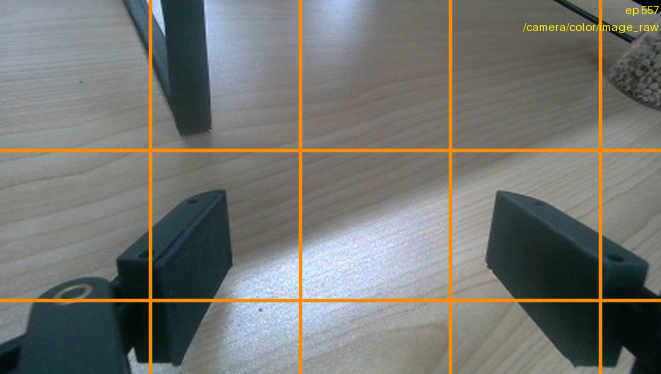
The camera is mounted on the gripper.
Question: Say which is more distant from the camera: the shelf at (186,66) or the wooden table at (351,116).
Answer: The wooden table

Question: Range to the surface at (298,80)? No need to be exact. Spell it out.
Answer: Nineteen centimetres

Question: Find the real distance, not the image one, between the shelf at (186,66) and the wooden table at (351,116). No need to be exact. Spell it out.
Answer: Nine centimetres

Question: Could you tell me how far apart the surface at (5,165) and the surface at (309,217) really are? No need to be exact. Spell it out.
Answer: Eleven centimetres

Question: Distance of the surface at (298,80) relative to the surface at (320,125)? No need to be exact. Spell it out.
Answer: Four centimetres

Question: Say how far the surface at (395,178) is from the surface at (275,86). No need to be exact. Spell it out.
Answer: Eight centimetres

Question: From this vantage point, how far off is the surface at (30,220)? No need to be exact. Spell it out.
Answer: Eleven centimetres

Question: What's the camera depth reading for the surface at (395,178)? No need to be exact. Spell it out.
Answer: Sixteen centimetres

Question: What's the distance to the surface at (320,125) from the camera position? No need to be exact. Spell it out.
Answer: Seventeen centimetres

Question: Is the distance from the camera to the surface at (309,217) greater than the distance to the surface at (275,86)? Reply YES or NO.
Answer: NO

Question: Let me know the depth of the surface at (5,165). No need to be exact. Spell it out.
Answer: Twelve centimetres

